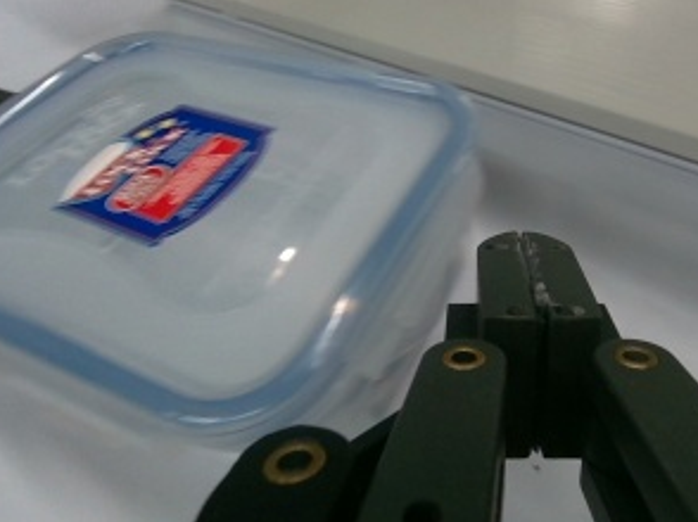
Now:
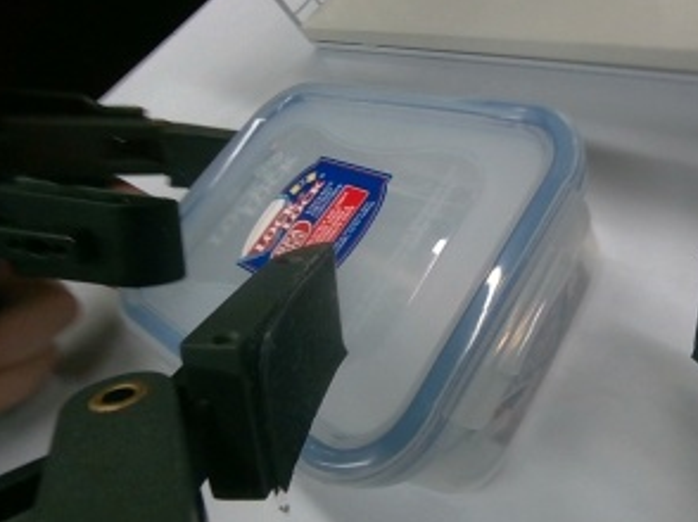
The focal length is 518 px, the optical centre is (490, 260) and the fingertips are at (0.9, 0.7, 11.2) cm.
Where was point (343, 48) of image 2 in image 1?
[199, 12]
